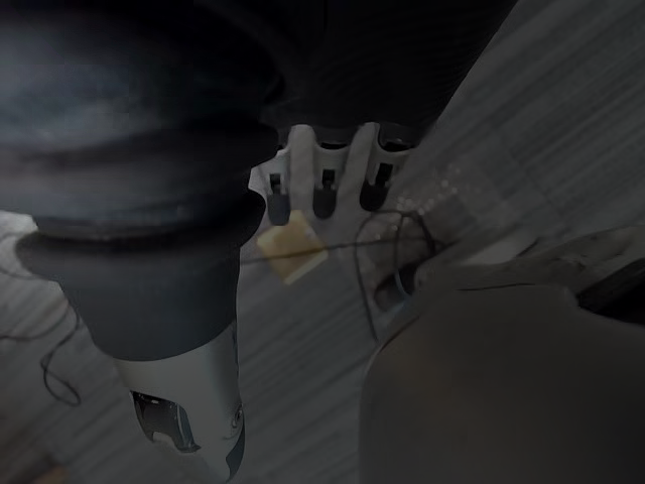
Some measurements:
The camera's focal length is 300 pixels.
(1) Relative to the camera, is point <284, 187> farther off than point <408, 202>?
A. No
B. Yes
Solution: A
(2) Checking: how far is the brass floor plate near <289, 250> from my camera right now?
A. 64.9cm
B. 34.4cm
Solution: A
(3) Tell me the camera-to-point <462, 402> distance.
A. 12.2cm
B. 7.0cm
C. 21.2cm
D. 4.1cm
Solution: B
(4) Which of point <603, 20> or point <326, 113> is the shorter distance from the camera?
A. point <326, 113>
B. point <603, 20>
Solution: A
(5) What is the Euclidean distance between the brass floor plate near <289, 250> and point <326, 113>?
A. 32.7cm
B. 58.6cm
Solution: B
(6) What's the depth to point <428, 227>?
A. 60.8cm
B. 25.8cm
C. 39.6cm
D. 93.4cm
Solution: A
